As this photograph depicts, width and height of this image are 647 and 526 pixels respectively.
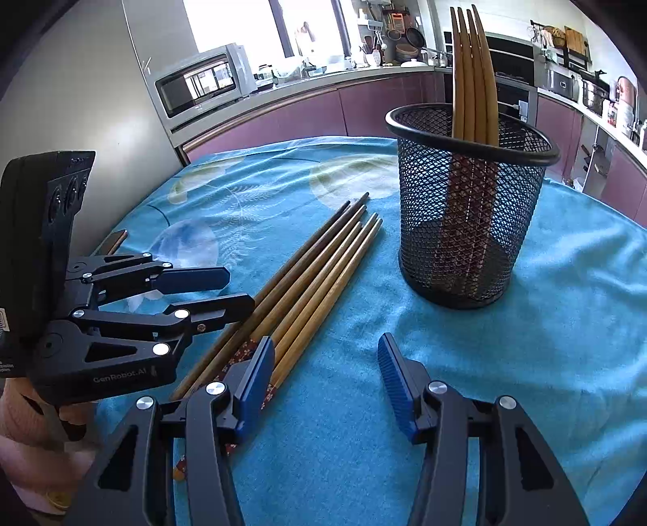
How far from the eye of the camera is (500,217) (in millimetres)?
86

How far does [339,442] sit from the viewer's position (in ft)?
0.334

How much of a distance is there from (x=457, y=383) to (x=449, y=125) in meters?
0.151

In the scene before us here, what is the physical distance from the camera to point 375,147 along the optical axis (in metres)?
0.292

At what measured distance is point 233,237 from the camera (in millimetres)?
230

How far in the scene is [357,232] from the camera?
0.638 feet

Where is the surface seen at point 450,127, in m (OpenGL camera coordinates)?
(0.079, 0.096, -0.120)

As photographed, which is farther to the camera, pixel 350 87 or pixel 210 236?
pixel 350 87

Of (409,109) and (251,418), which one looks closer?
(251,418)

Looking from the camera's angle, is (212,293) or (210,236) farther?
(210,236)

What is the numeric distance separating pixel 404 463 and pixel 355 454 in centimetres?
2.4

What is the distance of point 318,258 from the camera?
0.588ft

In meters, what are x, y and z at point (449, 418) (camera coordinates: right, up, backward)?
(0.038, -0.043, -0.061)

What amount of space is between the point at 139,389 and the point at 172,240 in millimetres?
232

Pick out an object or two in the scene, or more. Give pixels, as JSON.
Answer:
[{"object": "mesh holder", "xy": [469, 211]}]

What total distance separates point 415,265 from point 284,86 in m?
0.923

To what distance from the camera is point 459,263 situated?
4.50 inches

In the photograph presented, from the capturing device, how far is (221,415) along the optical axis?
0.225 feet
